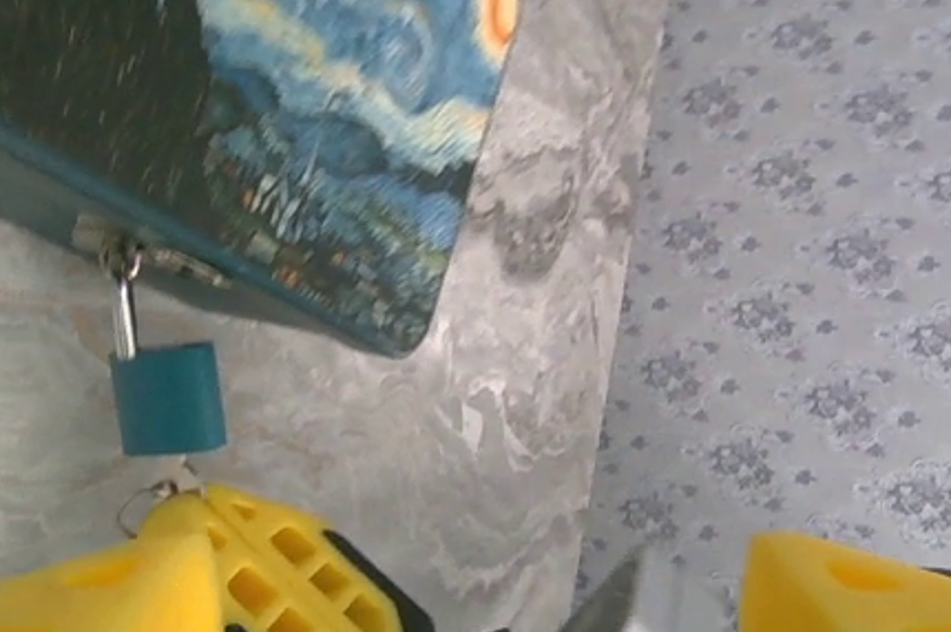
how much do we shift the wrist sideways to center the fingers on the padlock seen at (169, 398)
(in inches) 3in left
Moving forward 2in along where it's aimed, does the hand stay short of the box seen at (191, 12)? Answer yes or no. yes
Shift the hand to face the box seen at (191, 12): how much over and up or down? (in inches) 2in left / 2in up
